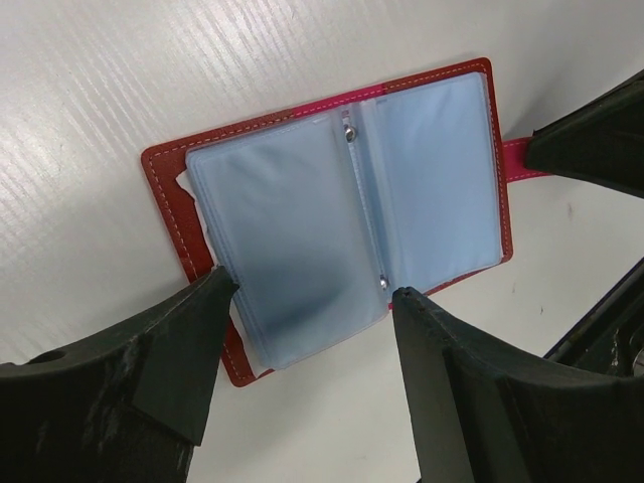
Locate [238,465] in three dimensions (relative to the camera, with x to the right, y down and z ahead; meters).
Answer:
(-0.039, 0.101, 0.180)

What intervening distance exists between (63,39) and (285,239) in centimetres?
9.6

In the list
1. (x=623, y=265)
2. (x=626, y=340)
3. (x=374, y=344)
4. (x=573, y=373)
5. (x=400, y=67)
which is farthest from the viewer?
(x=626, y=340)

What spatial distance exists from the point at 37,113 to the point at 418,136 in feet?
0.46

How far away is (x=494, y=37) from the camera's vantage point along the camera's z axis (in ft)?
0.62

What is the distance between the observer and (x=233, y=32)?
5.45 inches

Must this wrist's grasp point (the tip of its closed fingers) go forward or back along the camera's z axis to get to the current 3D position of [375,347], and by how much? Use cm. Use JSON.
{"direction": "forward", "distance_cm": 5.1}

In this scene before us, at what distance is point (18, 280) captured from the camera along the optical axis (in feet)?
0.42

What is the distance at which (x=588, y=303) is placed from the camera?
0.28 metres

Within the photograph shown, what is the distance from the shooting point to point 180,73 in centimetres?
13.4

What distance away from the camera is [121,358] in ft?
0.26

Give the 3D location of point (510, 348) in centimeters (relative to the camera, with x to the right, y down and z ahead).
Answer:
(4.2, 2.3, 8.7)

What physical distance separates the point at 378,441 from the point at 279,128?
0.17 metres

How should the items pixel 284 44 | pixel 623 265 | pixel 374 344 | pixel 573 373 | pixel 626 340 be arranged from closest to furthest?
pixel 573 373
pixel 284 44
pixel 374 344
pixel 623 265
pixel 626 340

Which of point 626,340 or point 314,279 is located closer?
point 314,279

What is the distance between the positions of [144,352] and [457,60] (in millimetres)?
178

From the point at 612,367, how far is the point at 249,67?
353 mm

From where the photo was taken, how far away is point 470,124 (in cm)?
18.4

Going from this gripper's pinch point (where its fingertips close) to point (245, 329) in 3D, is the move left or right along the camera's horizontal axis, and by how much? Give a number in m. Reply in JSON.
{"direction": "left", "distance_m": 0.026}

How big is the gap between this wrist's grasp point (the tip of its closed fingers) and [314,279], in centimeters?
1.6

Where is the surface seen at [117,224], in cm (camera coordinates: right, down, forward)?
(-7.2, -0.7, 13.6)

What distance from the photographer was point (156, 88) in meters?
0.13

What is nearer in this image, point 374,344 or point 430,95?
point 430,95

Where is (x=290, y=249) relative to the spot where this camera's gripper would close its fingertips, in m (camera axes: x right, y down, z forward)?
(-0.007, -0.018, 0.009)

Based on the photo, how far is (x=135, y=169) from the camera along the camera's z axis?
0.442 ft

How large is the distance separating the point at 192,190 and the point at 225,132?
0.081ft

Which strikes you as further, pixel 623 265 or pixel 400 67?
pixel 623 265
